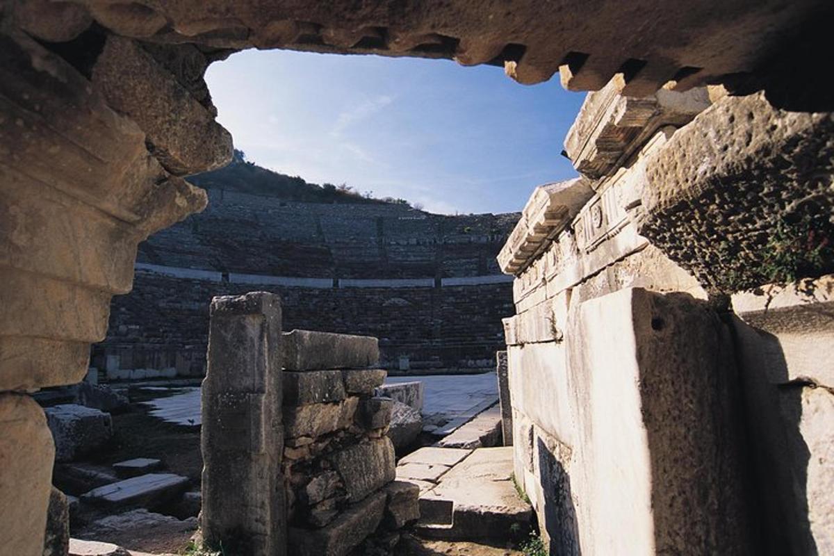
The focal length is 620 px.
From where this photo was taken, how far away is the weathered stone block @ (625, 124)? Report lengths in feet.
14.4 ft
